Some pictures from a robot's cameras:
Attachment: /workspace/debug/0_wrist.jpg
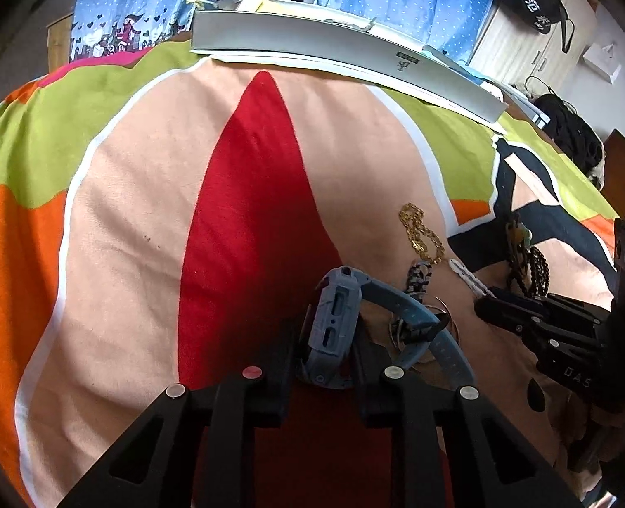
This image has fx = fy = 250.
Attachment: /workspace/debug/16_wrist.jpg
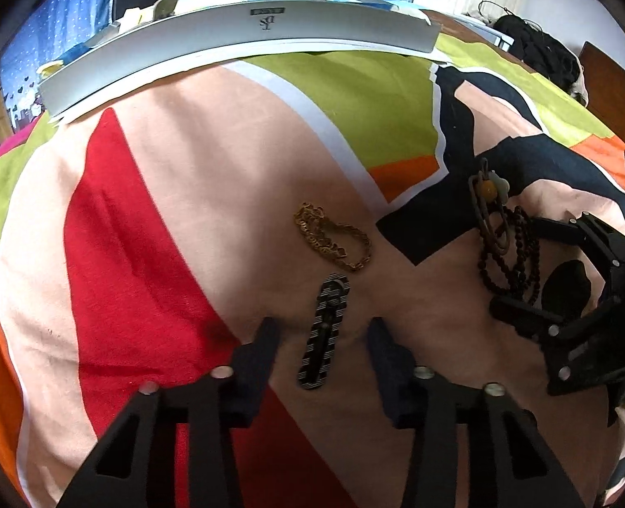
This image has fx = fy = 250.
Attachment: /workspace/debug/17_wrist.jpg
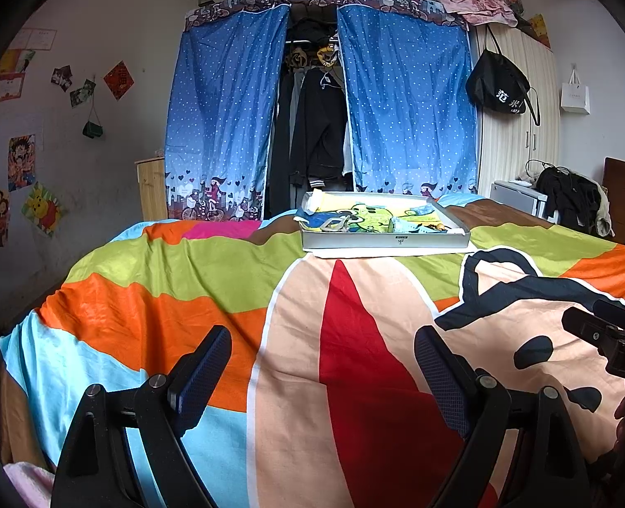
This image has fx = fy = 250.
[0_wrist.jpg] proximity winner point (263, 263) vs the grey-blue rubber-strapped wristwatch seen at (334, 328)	The grey-blue rubber-strapped wristwatch seen at (334, 328)
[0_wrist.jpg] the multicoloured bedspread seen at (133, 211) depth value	4.1 inches
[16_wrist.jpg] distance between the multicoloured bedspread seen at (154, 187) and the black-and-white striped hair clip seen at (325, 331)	4.6 inches
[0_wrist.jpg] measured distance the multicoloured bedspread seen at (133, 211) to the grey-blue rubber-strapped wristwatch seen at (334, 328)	4.4 inches
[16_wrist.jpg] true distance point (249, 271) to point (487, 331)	5.5 inches
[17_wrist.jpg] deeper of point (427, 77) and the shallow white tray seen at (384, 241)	Point (427, 77)
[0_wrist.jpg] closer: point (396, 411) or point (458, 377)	Point (396, 411)
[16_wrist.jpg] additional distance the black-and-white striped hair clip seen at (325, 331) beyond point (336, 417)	0.8 inches
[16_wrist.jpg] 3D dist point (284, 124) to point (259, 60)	2.2 inches
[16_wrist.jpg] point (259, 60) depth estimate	5.0 inches
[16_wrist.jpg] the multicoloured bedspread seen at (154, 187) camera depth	4.5 inches
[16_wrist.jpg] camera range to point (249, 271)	4.9 inches
